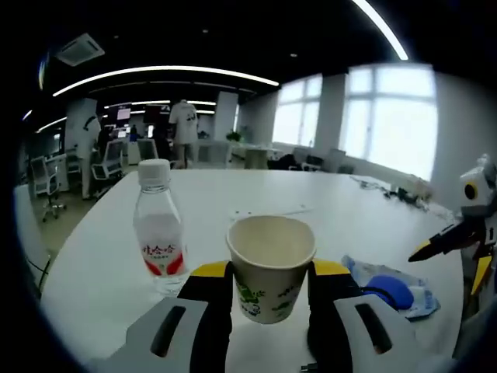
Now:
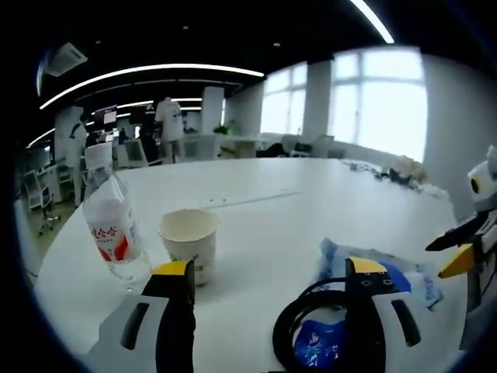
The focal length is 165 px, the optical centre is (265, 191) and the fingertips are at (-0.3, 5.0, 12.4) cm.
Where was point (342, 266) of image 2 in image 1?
[359, 278]
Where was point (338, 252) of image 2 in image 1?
[355, 267]
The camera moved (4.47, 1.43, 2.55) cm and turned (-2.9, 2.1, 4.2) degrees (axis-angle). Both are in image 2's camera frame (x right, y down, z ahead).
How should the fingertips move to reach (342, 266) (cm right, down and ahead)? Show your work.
In image 1: (359, 278)
Lens distortion: too large to triangulate
Estimated depth ≈ 20.4 cm
Right of the camera ≈ 11.2 cm
Down from the camera ≈ 10.8 cm
Offset = (right, down, depth) - fingertips = (11.2, 10.8, 20.4) - (-0.3, 5.0, 12.4) = (11.5, 5.8, 8.0) cm
Between the fingers? no
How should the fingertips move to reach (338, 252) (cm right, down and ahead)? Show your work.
In image 1: (355, 267)
Lens distortion: too large to triangulate
Estimated depth ≈ 22.7 cm
Right of the camera ≈ 11.3 cm
Down from the camera ≈ 9.4 cm
Offset = (right, down, depth) - fingertips = (11.3, 9.4, 22.7) - (-0.3, 5.0, 12.4) = (11.6, 4.4, 10.3) cm
Between the fingers? no
